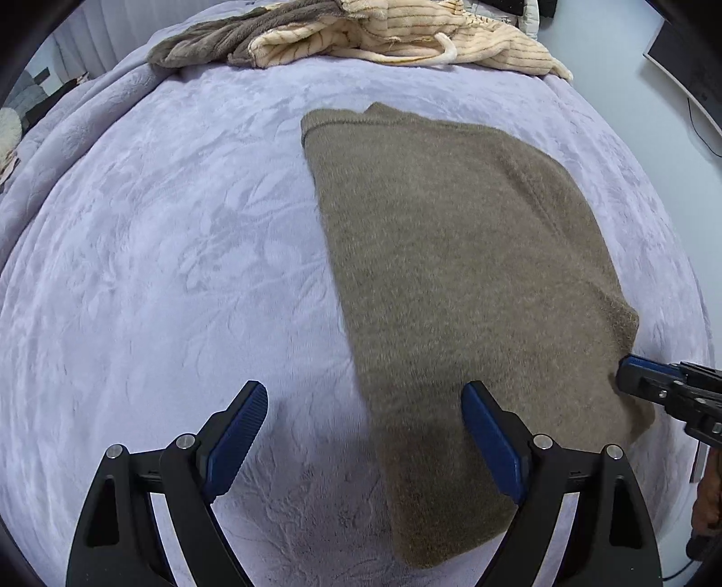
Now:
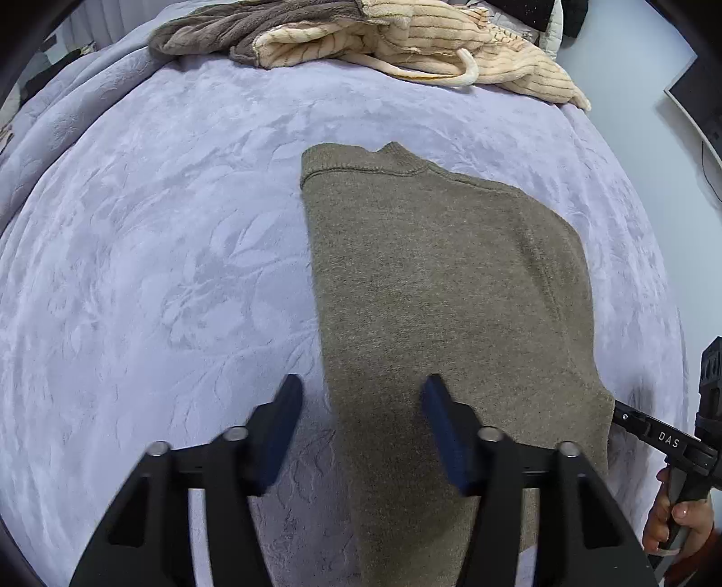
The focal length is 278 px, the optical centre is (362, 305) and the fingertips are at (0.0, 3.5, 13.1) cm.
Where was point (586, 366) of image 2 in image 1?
[605, 281]
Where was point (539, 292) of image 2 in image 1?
[532, 209]
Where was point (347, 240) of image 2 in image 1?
[343, 169]
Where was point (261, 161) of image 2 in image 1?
[268, 134]
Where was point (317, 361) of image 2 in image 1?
[330, 288]
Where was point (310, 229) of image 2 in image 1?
[314, 174]
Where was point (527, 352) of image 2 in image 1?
[532, 258]
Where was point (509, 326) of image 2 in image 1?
[508, 233]
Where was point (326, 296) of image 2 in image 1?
[330, 217]
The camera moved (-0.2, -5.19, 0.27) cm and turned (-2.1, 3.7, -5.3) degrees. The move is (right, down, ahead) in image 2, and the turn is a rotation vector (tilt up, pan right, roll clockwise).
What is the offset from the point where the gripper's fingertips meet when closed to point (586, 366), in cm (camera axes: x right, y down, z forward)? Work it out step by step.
Same point in image 1: (605, 281)
Lens distortion: too large to triangulate
Depth by eye ≈ 16.1 cm
Right of the camera ≈ 17.4 cm
Down from the camera ≈ 4.8 cm
From the fingertips = (right, down, depth) − fingertips = (17.4, 4.8, 16.1) − (0.0, 3.5, 13.1) = (17.4, 1.3, 3.0) cm
Would the fingertips close on that exact spot? no
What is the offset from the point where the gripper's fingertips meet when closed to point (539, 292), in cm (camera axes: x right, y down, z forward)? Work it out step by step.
Same point in image 1: (532, 209)
Lens distortion: too large to triangulate
Depth by eye ≈ 16.4 cm
Right of the camera ≈ 12.2 cm
Down from the camera ≈ -0.9 cm
From the fingertips = (right, down, depth) − fingertips = (12.2, -0.9, 16.4) − (0.0, 3.5, 13.1) = (12.2, -4.4, 3.3) cm
Would the fingertips close on that exact spot? no
